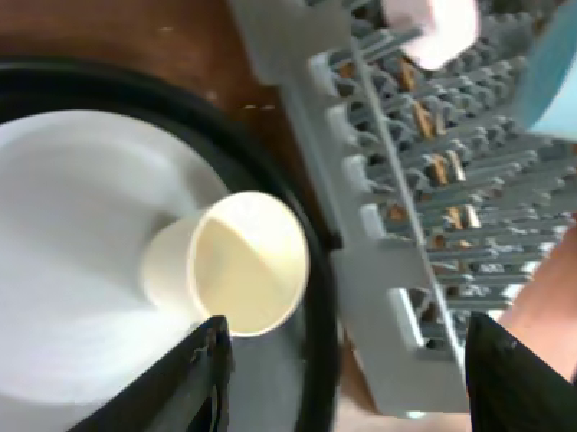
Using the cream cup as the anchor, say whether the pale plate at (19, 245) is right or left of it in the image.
left
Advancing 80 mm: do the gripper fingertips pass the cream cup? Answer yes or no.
no
